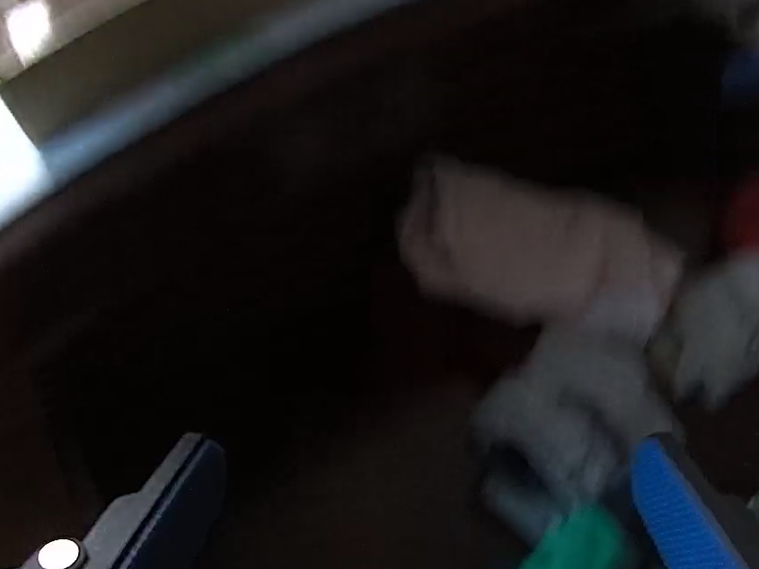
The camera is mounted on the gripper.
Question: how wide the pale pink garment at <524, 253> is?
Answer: Around 6 centimetres, I'd say.

